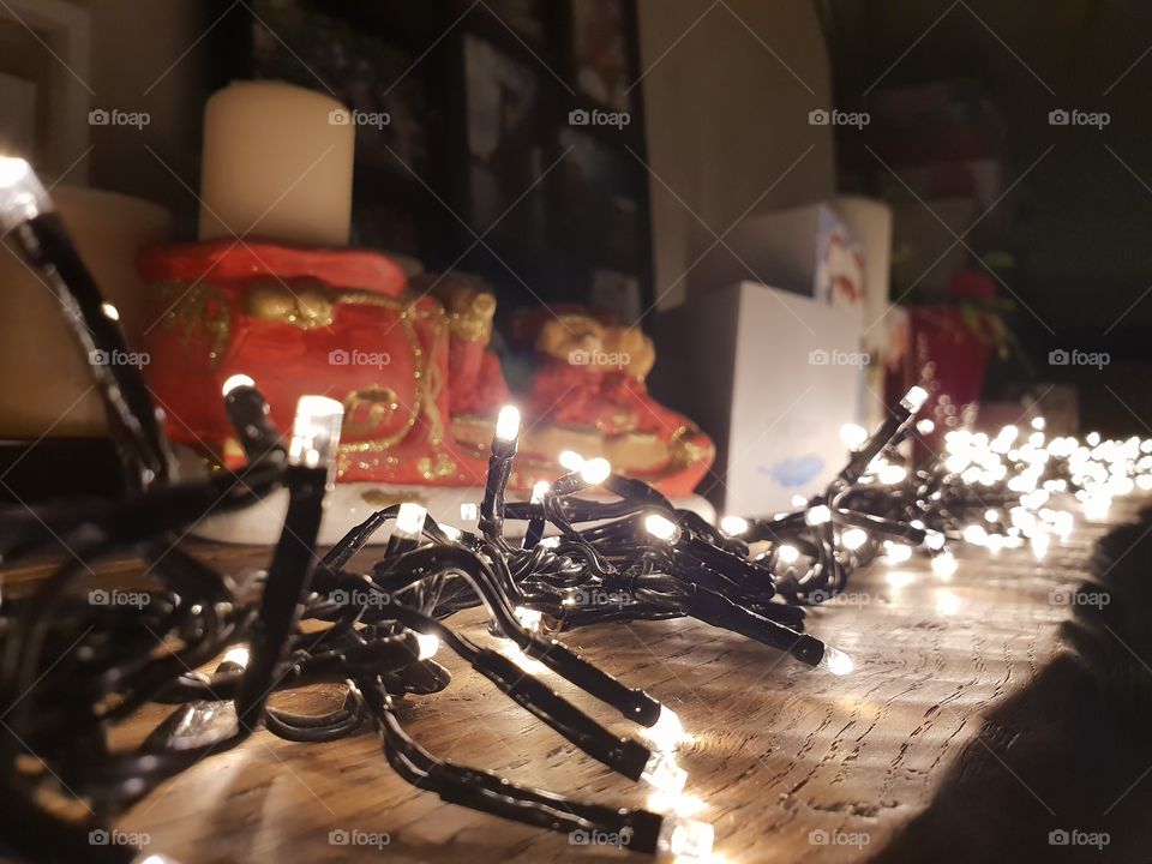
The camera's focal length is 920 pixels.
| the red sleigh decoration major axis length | 18 cm |
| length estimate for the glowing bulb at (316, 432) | 1 cm |
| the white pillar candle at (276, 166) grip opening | 6 cm |
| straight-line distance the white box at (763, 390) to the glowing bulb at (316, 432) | 32 cm |
